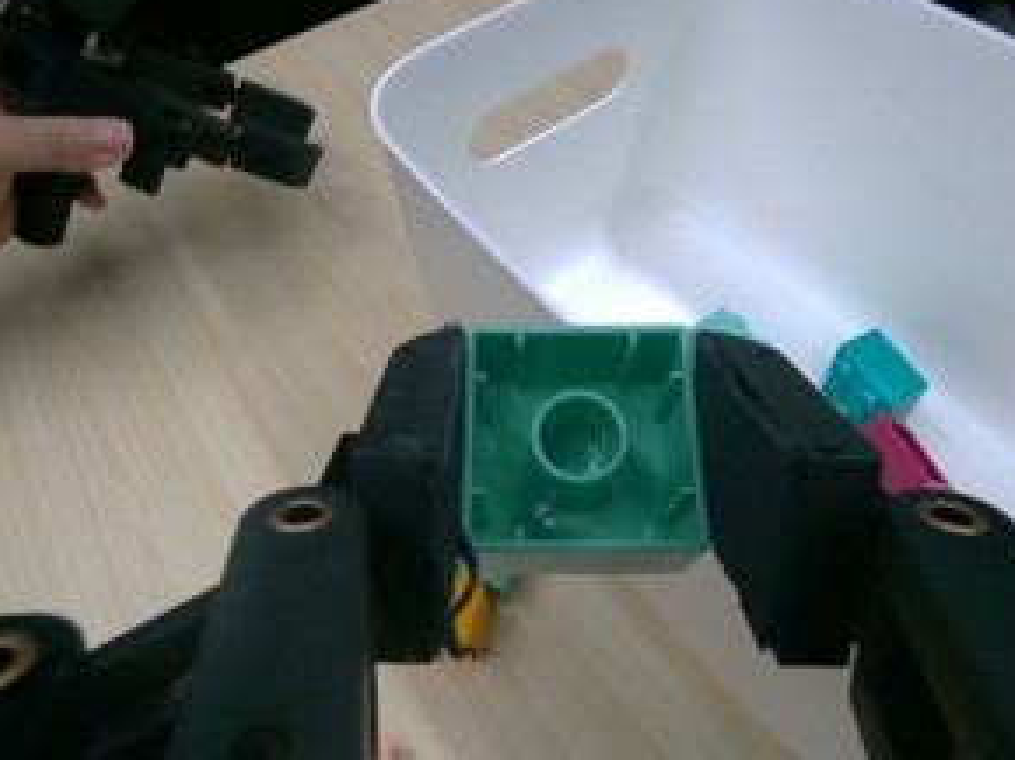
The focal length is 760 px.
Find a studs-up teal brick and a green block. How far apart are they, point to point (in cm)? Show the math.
Studs-up teal brick: at (873, 383), depth ≈ 29.7 cm
Green block: at (582, 502), depth ≈ 10.1 cm
Offset across the image ≈ 13.3 cm
Depth offset = 29.7 − 10.1 = 19.6 cm
Distance = √(offset across the image² + depth offset²) = √(13.3² + 19.6²) = 23.7 cm
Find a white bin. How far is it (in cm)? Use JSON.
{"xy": [841, 169], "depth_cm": 31.9}
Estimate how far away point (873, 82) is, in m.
0.287
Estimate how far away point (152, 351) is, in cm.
37.7
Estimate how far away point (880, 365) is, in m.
0.301
